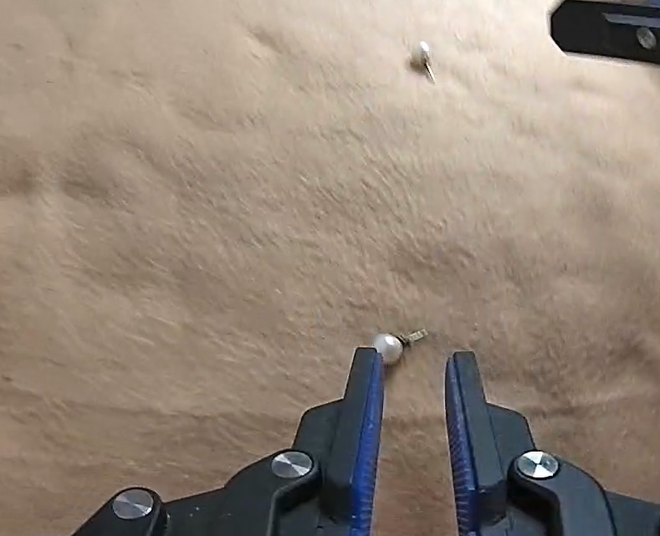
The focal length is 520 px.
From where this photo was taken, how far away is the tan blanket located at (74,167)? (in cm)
17 centimeters
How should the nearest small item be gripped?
Gently, by its round white bead
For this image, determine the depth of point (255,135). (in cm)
18 centimeters
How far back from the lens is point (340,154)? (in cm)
18 centimeters
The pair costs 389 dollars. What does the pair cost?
The pair costs 389 dollars.
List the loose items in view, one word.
Earrings
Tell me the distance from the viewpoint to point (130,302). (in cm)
15 centimeters
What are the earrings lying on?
A tan, fuzzy cloth
